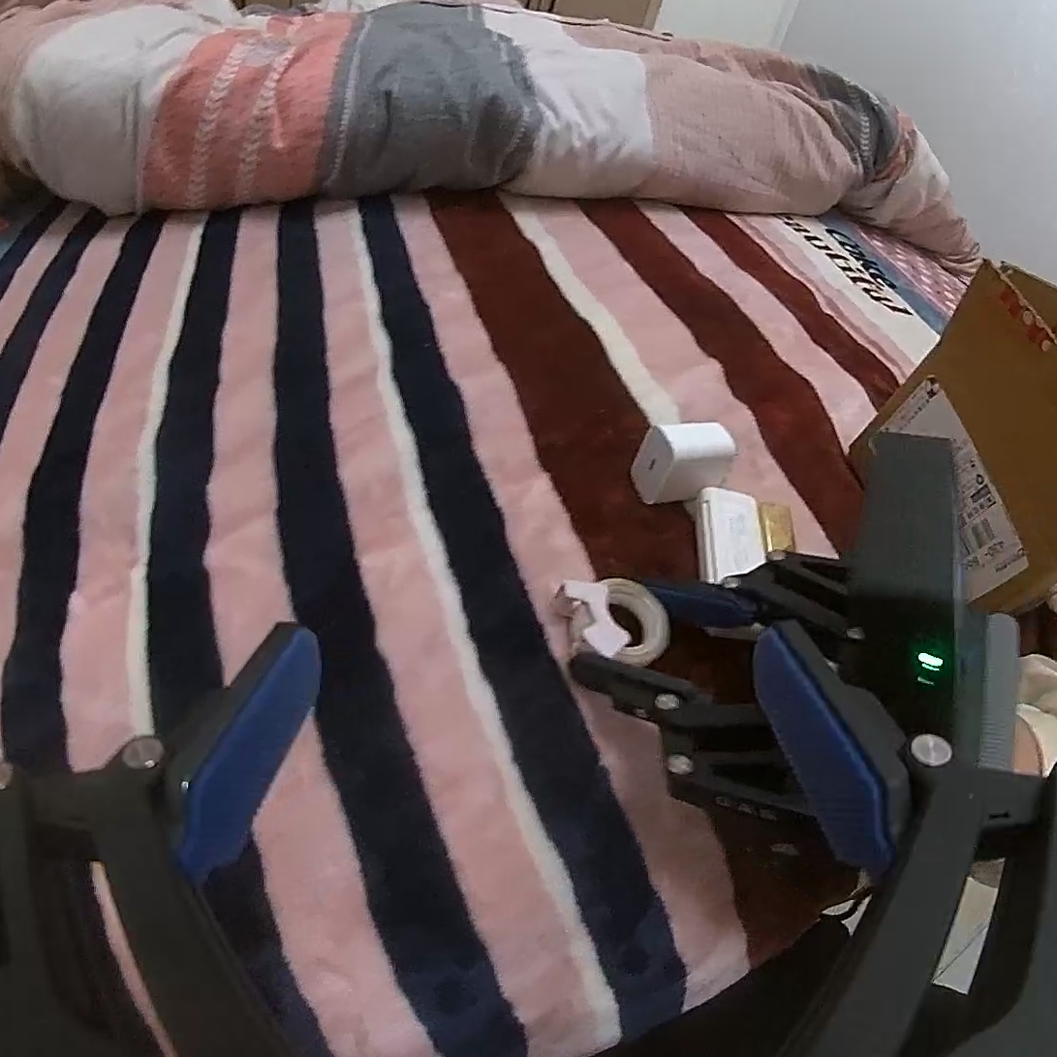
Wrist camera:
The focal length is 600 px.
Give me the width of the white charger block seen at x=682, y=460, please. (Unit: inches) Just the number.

2.2

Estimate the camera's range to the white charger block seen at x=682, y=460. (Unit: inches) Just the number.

11.6

